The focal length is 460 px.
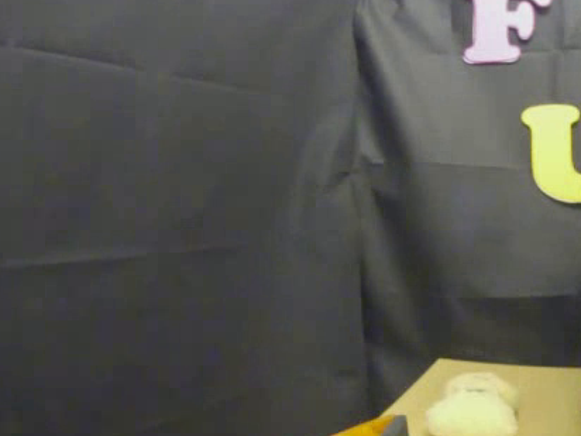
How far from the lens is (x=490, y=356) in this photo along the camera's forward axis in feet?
3.897

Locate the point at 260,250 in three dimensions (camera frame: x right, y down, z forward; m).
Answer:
(-0.081, 0.092, 1.165)

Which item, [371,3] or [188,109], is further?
[371,3]

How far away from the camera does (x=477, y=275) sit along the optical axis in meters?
1.188

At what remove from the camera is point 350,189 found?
1360mm

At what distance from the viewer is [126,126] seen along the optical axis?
2.940 ft

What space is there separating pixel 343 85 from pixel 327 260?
0.613 meters

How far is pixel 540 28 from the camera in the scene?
1.138 metres

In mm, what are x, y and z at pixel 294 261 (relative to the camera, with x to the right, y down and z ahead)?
(6, 132, 1237)

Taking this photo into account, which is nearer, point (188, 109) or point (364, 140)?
point (188, 109)

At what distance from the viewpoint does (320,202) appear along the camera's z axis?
1300mm

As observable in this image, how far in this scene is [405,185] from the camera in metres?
1.281

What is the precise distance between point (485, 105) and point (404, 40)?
36.4cm

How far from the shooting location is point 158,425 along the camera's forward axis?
0.909m

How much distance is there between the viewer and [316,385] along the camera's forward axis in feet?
4.114

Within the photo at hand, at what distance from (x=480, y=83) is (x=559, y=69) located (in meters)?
0.251

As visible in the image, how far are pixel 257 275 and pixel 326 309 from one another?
0.273m

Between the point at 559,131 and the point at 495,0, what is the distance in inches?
22.56

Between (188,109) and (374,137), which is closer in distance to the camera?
(188,109)

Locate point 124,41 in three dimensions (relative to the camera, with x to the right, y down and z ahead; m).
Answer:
(-0.392, -0.386, 0.860)

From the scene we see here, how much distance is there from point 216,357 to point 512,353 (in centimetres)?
82.9
